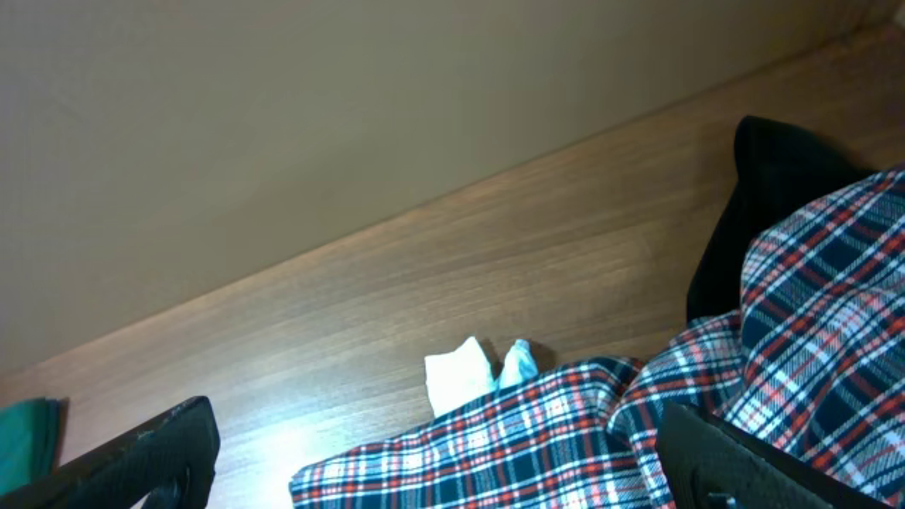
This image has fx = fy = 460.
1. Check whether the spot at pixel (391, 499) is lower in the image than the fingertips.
Yep.
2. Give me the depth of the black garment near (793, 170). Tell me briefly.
Looks like 15.6 inches.
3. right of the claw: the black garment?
yep
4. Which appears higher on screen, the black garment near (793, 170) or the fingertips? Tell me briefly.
The black garment near (793, 170) is higher in the camera image.
